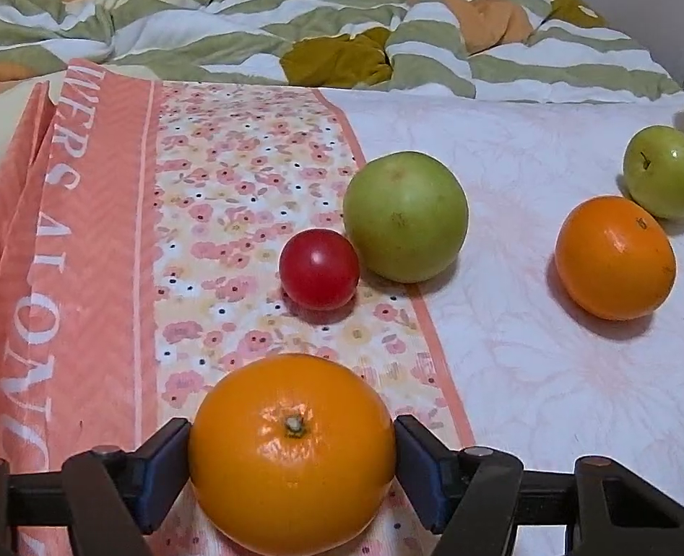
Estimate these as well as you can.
which of pixel column 329, row 201 and pixel column 282, row 306 does the camera see from farther away
Answer in a sentence.
It's pixel column 329, row 201.
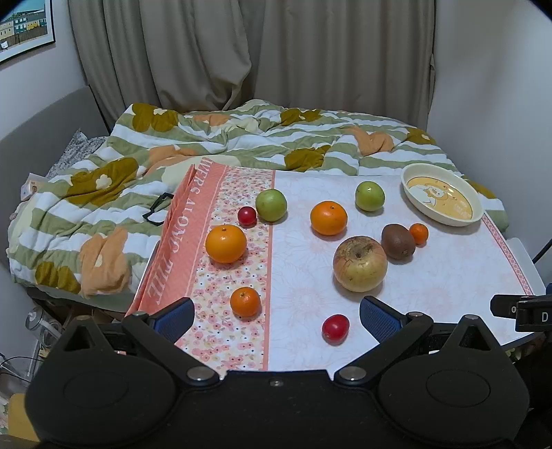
which of pixel column 362, row 247 and pixel column 298, row 187 does the camera see from farther away
Answer in a sentence.
It's pixel column 298, row 187.
